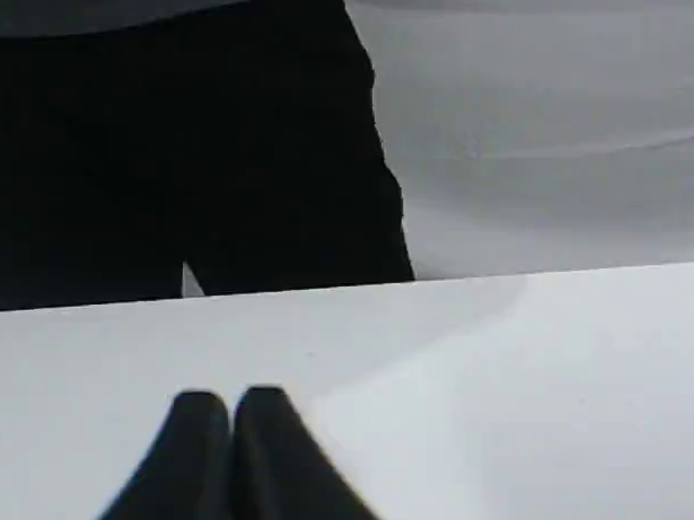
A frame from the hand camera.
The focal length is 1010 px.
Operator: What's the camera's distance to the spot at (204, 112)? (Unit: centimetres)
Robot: Approximately 76 centimetres.
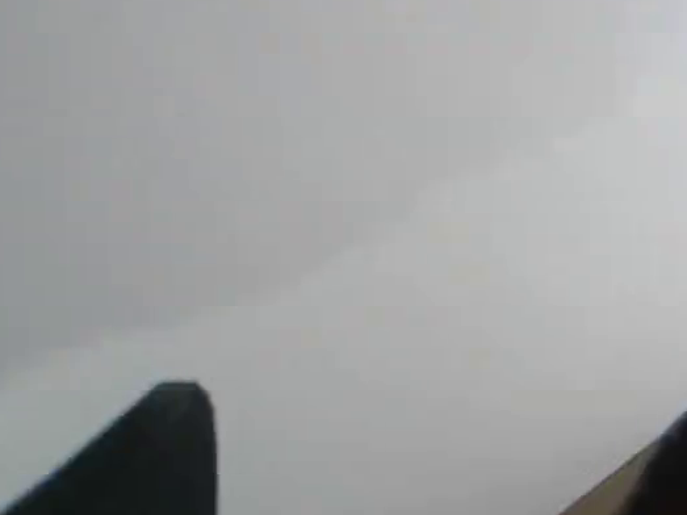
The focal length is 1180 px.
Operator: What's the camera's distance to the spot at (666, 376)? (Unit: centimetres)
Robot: Approximately 37 centimetres.
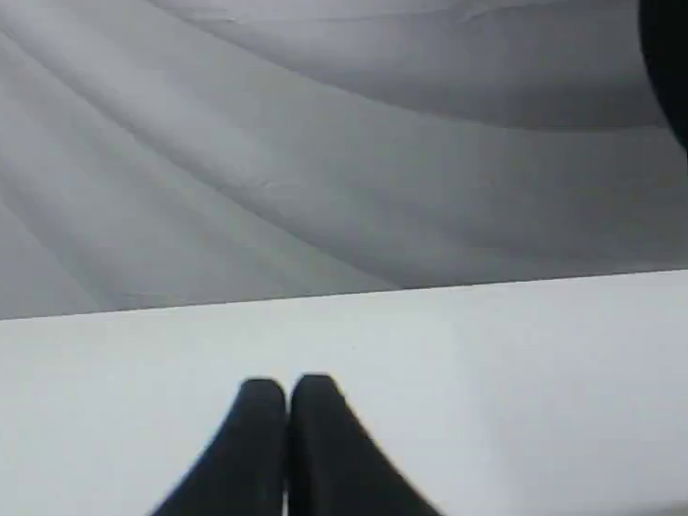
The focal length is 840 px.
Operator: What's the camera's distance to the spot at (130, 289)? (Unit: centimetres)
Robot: Approximately 114 centimetres.
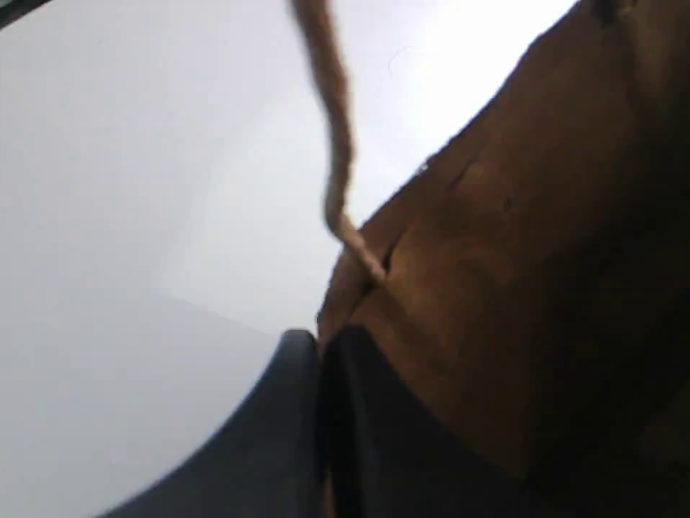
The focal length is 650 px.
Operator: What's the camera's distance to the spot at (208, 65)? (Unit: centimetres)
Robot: Approximately 39 centimetres.
